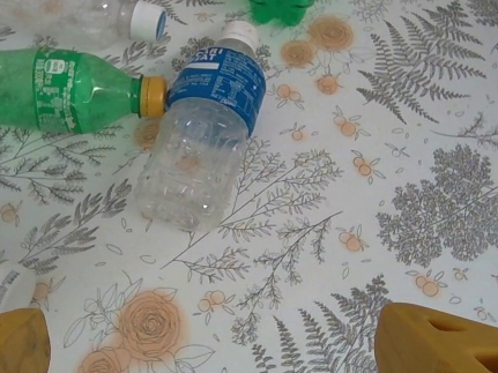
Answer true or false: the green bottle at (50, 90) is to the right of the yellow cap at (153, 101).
false
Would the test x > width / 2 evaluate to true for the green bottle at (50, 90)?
no
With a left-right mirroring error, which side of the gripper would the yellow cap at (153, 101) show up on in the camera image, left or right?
right
